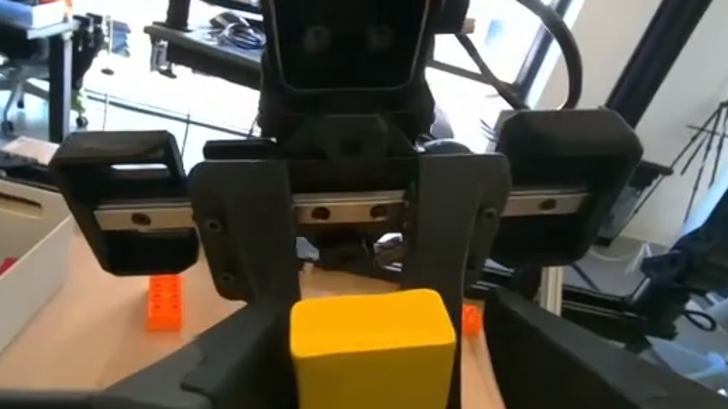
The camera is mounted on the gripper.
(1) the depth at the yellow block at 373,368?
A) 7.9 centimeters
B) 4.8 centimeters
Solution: A)
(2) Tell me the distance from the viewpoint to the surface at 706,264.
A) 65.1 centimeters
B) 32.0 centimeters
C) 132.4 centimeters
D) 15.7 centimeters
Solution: A)
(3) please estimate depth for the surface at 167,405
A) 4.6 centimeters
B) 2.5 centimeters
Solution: A)
